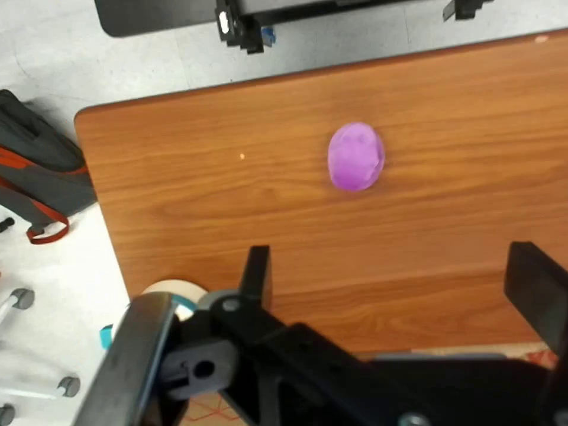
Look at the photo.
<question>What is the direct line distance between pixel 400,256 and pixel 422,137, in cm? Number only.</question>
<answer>13.7</answer>
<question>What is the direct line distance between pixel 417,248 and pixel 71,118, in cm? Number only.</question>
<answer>117.2</answer>
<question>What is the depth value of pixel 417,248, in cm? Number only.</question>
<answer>48.3</answer>
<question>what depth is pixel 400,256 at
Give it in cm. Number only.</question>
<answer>48.9</answer>
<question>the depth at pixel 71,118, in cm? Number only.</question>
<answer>131.2</answer>
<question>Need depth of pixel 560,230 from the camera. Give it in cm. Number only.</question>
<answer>44.7</answer>
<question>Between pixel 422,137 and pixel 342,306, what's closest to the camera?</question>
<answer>pixel 422,137</answer>
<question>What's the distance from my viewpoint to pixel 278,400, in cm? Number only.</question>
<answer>9.7</answer>
